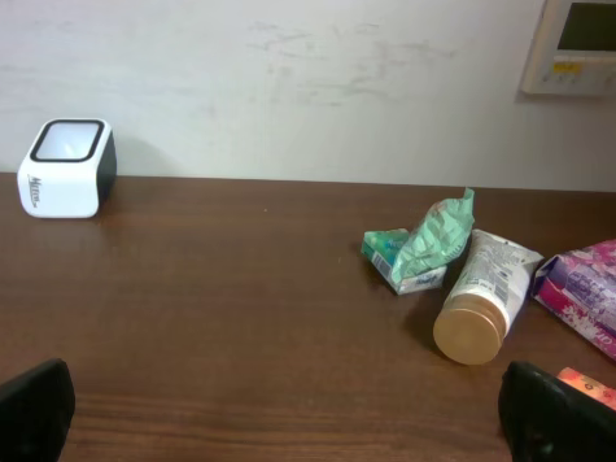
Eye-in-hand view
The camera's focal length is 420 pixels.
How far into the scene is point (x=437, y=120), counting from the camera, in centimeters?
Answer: 60.4 centimetres
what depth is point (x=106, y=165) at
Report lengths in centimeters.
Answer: 52.4 centimetres
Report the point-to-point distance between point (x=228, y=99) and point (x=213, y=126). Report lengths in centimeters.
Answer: 4.5 centimetres
